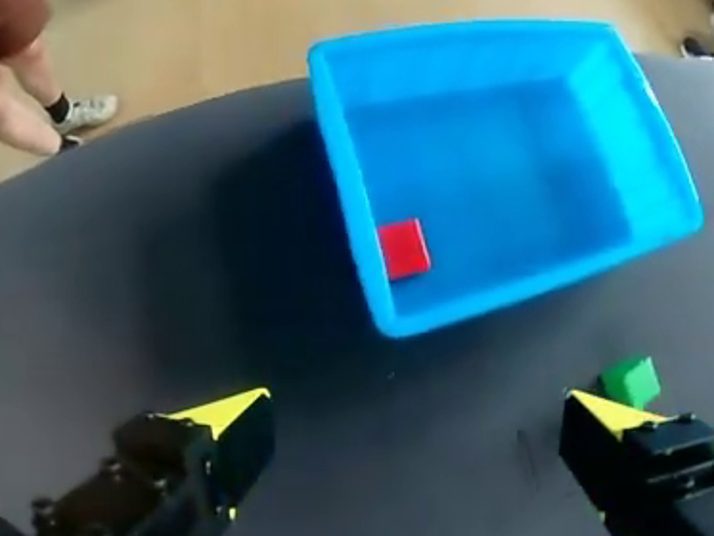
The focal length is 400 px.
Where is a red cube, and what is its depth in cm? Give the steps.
Pixel: (404, 249)
Edges: (397, 222), (410, 274)
Size in pixels = √((410 − 397)² + (274 − 222)²) = 54 px
Physical size ≈ 3.2 cm
Distance from the camera = focal length × physical size / size in pixels = 400 × 3.2 / 54 = 23.7 cm
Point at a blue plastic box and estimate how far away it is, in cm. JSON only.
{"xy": [519, 136], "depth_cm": 28.9}
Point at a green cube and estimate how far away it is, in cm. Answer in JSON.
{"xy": [630, 383], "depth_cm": 23.6}
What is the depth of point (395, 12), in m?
1.12
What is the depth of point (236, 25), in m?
1.04
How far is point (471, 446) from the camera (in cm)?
24.2
